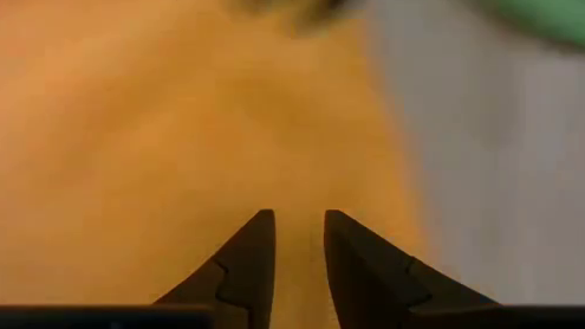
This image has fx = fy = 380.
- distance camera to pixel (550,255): 6 inches
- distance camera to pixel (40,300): 4 inches
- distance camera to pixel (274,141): 5 inches
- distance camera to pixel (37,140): 4 inches
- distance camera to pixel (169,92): 5 inches
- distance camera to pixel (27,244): 4 inches
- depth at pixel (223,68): 5 inches
